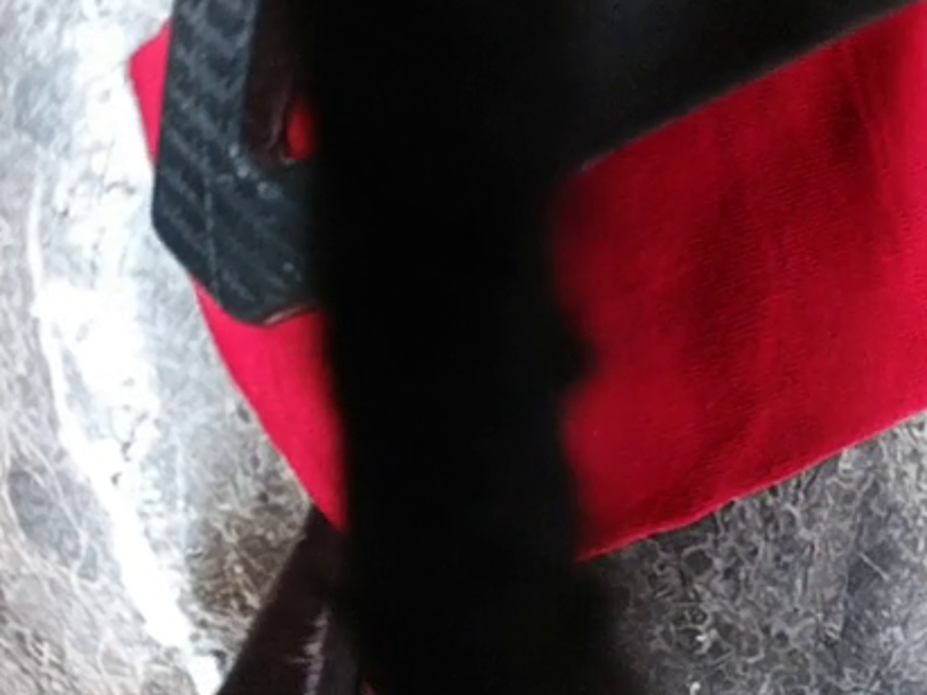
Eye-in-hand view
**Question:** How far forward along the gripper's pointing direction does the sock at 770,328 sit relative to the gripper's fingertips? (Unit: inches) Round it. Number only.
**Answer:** 1

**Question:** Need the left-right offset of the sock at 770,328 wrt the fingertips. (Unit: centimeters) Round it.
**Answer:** 5 right

